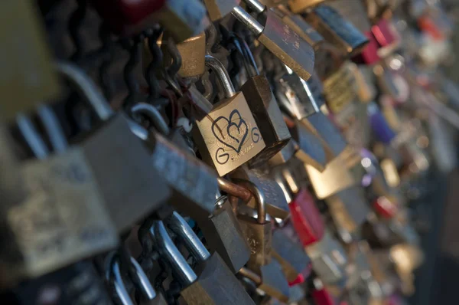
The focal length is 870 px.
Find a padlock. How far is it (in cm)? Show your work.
Position in the image: (120, 165)
Opposite edges: (71, 63), (143, 215)
Apparent size = √((143 − 71)² + (215 − 63)²) = 168 px
Actual size ≈ 7.0 cm
Distance from the camera = focal length × actual size ÷ apparent size = 870 × 7.0 ÷ 168 = 36.2 cm
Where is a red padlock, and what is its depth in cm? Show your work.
Position in the image: (302, 210)
Opposite edges: (283, 169), (316, 241)
Apparent size = √((316 − 283)² + (241 − 169)²) = 79 px
Actual size ≈ 5.8 cm
Distance from the camera = focal length × actual size ÷ apparent size = 870 × 5.8 ÷ 79 = 63.9 cm
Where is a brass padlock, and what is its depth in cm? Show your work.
Position in the image: (262, 107)
Opposite edges: (242, 40), (275, 153)
Apparent size = √((275 − 242)² + (153 − 40)²) = 118 px
Actual size ≈ 6.9 cm
Distance from the camera = focal length × actual size ÷ apparent size = 870 × 6.9 ÷ 118 = 50.9 cm
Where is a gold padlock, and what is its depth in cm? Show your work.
Position in the image: (228, 127)
Opposite edges: (216, 58), (231, 170)
Apparent size = √((231 − 216)² + (170 − 58)²) = 113 px
Actual size ≈ 6.3 cm
Distance from the camera = focal length × actual size ÷ apparent size = 870 × 6.3 ÷ 113 = 48.5 cm
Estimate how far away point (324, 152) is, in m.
0.634
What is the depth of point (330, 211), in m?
0.738
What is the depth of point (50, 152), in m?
0.359
